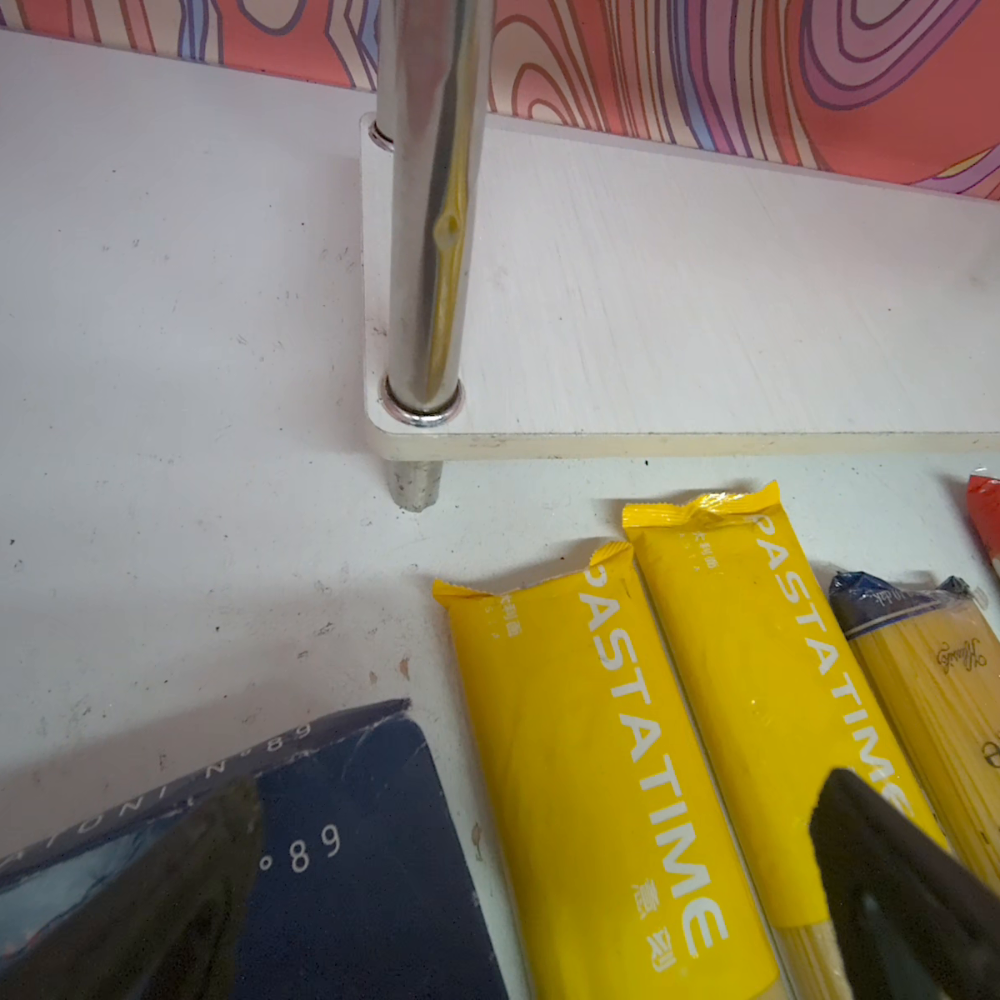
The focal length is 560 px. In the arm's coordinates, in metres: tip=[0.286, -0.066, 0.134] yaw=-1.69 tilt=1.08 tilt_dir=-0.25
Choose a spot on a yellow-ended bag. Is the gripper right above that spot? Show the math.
Yellow-ended bag: pixel (637, 904)
Spot straight below the gripper: (471, 846)
Offset right in the picture ≈ 0.059 m
Offset up in the picture ≈ -0.012 m
Picture right, in the arm's axes = (cos(yaw), sin(yaw)) = (cos(-1.69), sin(-1.69)) = (-0.119, -0.993)
Picture up, in the arm's axes = (-sin(yaw), cos(yaw)) = (0.993, -0.119)
Move = offset right × picture right + offset up × picture up = 0.059 × (-0.119, -0.993) + (-0.012) × (0.993, -0.119) = (-0.019, -0.057) m
New position = tip + move = (0.286, -0.066) + (-0.019, -0.057) = (0.267, -0.123) m
Distance to move = √((-0.019)² + (-0.057)²) = 0.060 m
Lined up (within 0.02 m)? 0.060 ≥ 0.02, so no
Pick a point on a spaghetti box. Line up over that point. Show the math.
Spaghetti box: pixel (303, 845)
Spot straight below the gripper: (471, 846)
Offset right in the picture ≈ -0.040 m
Offset up in the picture ≈ 0.000 m
Picture right, in the arm's axes = (cos(yaw), sin(yaw)) = (cos(-1.69), sin(-1.69)) = (-0.119, -0.993)
Picture up, in the arm's axes = (-sin(yaw), cos(yaw)) = (0.993, -0.119)
Move = offset right × picture right + offset up × picture up = -0.040 × (-0.119, -0.993) + 0.000 × (0.993, -0.119) = (0.005, 0.040) m
New position = tip + move = (0.286, -0.066) + (0.005, 0.040) = (0.291, -0.026) m
Distance to move = √(0.005² + 0.040²) = 0.040 m
Lined up before moving (within 0.02 m)? 0.040 ≥ 0.02, so no
